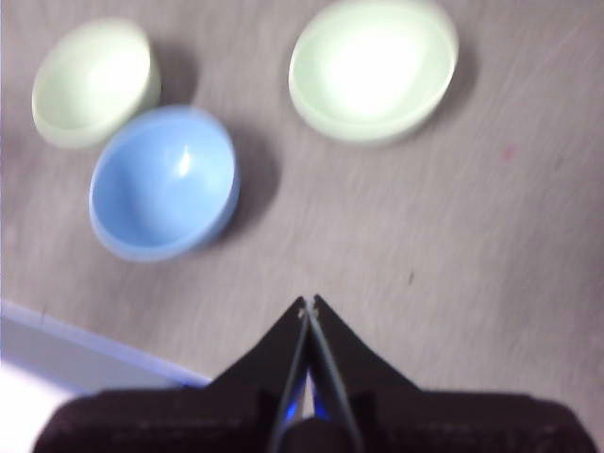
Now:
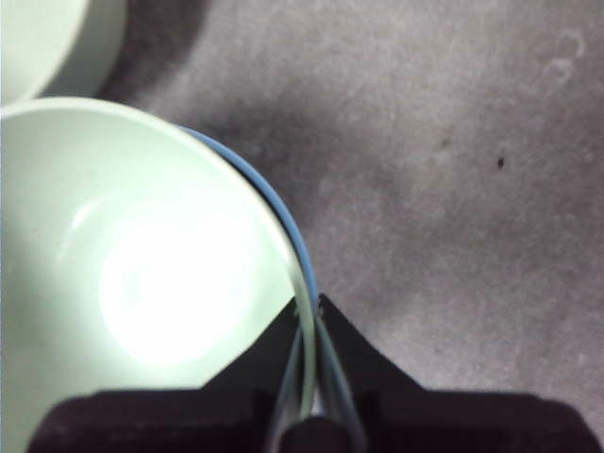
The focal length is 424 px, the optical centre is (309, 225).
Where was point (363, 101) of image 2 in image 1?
[268, 111]
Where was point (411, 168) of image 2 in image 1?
[290, 134]
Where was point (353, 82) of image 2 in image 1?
[263, 104]
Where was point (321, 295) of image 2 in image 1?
on the gripper
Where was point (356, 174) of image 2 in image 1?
[266, 141]
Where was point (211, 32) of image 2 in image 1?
[199, 95]
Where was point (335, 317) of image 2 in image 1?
on the gripper
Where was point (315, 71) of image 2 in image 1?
[246, 103]
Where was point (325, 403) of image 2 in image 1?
on the gripper
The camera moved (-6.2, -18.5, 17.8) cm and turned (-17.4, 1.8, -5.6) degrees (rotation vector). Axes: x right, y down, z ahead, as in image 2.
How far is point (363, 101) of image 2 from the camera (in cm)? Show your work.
Same point in image 1: (268, 111)
Lens distortion: small
With the camera's turn undone = (268, 111) rotated by (17.4, -1.8, 5.6) degrees = (267, -50)
Disparity in y = -50 - 101 = -151 px
Pixels from centre = -50 - 225 = -275 px
Depth = (focal length * move down - pixels from centre * move ahead) / disparity = (424 * (-18.5) - (-275) * 17.8) / (-151) = (-7844 - (-4895)) / (-151) = -2949 / (-151) = 19.5 cm
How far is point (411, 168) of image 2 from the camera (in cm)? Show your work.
Same point in image 1: (290, 134)
Lens distortion: small
With the camera's turn undone = (290, 134) rotated by (17.4, -1.8, 5.6) degrees = (290, -18)
Disparity in y = -18 - 168 = -186 px
Pixels from centre = -18 - 225 = -243 px
Depth = (focal length * move down - pixels from centre * move ahead) / disparity = (424 * (-18.5) - (-243) * 17.8) / (-186) = (-7844 - (-4325.4)) / (-186) = -3518.6 / (-186) = 18.9 cm
